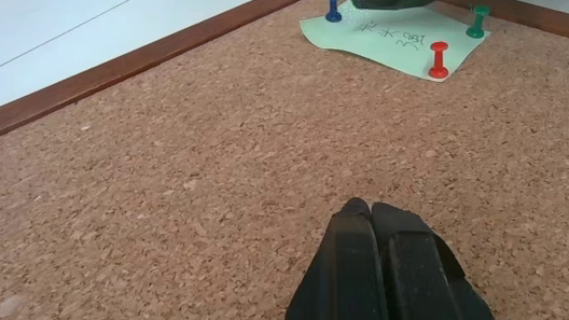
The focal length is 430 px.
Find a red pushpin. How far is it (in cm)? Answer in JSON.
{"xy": [439, 59], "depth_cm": 16.1}
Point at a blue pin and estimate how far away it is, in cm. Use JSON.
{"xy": [332, 8], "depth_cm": 20.5}
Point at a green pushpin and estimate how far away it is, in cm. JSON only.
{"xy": [480, 19], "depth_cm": 18.2}
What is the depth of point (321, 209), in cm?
12.0
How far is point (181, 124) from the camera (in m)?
0.154
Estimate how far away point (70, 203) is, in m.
0.129
